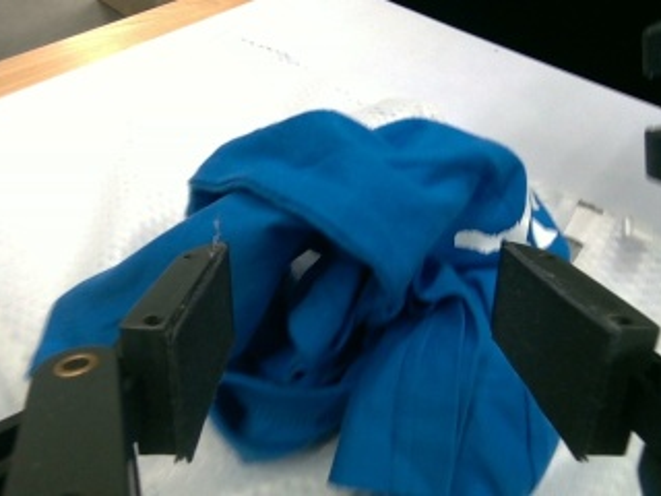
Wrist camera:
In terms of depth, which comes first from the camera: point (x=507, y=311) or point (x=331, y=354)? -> Point (x=507, y=311).
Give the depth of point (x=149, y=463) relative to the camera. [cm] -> Approx. 16.7 centimetres.
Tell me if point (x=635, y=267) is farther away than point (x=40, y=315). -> Yes.
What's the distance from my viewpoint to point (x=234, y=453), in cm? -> Approx. 17.2 centimetres.
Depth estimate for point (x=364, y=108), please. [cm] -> Approx. 31.6 centimetres.
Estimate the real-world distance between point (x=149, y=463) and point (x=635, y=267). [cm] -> Approx. 24.9 centimetres.
